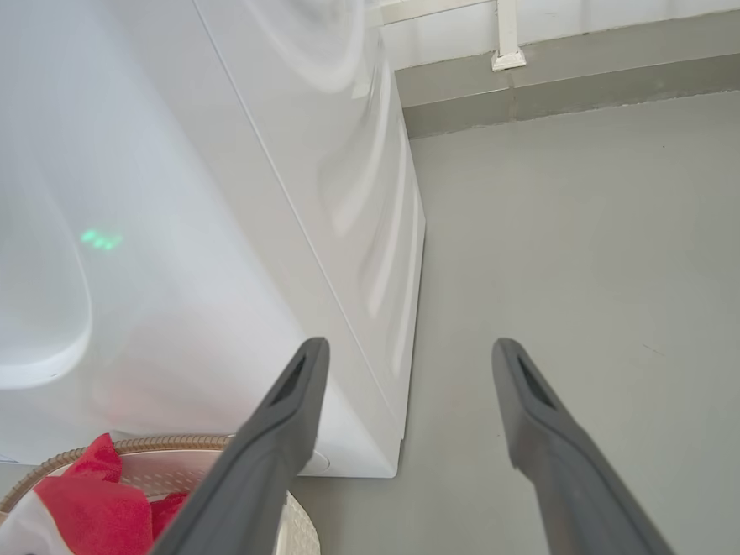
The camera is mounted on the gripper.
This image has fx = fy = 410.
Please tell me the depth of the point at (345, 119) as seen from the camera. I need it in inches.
12.5 in
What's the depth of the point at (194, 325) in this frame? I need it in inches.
9.5 in
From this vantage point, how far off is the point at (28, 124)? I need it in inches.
6.3 in
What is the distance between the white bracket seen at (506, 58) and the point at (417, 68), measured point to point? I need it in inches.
7.9 in
